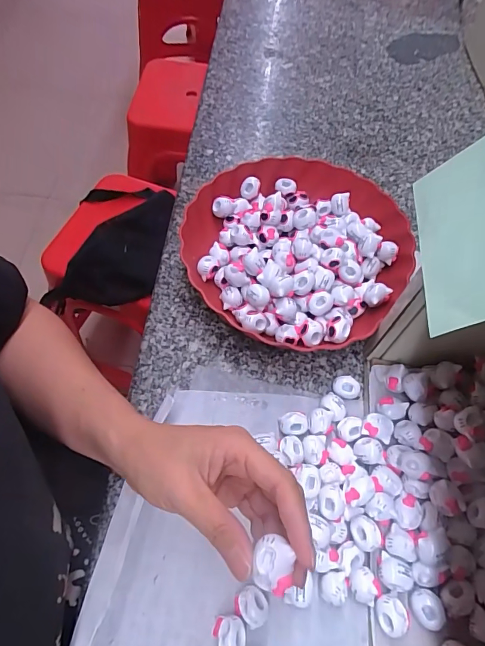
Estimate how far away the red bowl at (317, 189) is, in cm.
46.2
